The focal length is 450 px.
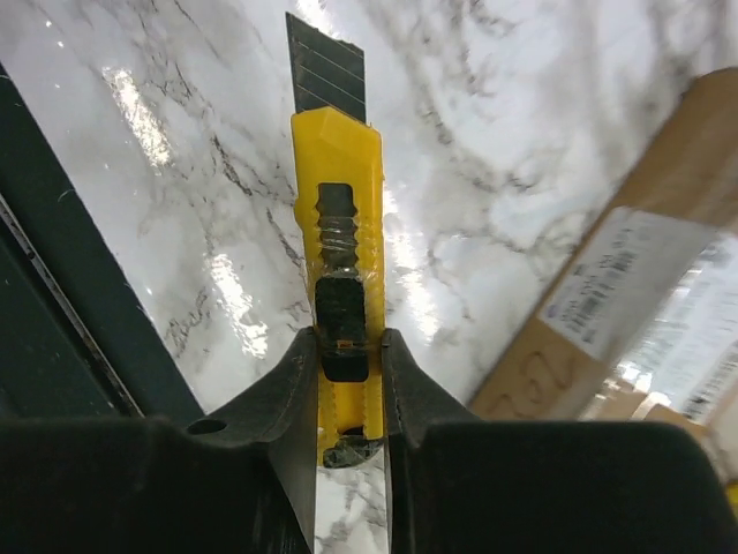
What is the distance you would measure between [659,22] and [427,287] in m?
0.18

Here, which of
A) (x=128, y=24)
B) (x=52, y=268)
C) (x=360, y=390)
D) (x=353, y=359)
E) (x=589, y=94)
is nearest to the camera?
(x=360, y=390)

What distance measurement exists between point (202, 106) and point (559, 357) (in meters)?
0.21

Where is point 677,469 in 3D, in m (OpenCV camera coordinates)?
(0.023, 0.014, 0.033)

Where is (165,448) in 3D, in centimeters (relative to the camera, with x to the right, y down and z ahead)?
(-1.6, 1.3, 3.4)

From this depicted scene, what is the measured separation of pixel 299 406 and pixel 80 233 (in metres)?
0.18

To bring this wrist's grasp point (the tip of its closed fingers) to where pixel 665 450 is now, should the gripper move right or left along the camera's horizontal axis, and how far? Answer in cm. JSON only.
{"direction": "right", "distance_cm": 2.8}

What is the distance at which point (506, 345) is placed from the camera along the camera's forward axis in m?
0.27

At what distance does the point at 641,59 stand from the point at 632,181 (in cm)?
6.3

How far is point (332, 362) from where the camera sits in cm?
11.1

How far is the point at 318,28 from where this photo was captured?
20.1 cm

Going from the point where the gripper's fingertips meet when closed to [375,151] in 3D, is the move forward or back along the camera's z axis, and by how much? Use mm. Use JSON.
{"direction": "back", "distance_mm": 35}

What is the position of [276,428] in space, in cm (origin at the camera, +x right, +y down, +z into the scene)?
(-1.5, 2.4, 7.2)

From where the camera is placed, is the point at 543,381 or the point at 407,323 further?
the point at 407,323

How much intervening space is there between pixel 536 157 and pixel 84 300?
24.2 cm

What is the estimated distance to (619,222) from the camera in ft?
0.79

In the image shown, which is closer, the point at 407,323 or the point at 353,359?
the point at 353,359

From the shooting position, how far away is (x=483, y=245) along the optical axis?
0.821ft

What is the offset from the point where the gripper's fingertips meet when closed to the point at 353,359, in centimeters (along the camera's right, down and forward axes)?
(0.1, 0.0, -3.5)

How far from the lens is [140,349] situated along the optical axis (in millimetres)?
234

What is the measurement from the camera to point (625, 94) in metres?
0.24

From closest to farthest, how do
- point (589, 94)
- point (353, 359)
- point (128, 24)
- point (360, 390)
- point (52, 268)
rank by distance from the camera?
point (360, 390)
point (353, 359)
point (128, 24)
point (52, 268)
point (589, 94)

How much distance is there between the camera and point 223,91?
0.20 m

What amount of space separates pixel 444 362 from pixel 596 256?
0.338ft

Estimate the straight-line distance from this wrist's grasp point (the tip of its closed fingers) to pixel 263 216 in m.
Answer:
0.10

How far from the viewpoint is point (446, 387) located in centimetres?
27.6

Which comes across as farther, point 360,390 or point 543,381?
point 543,381
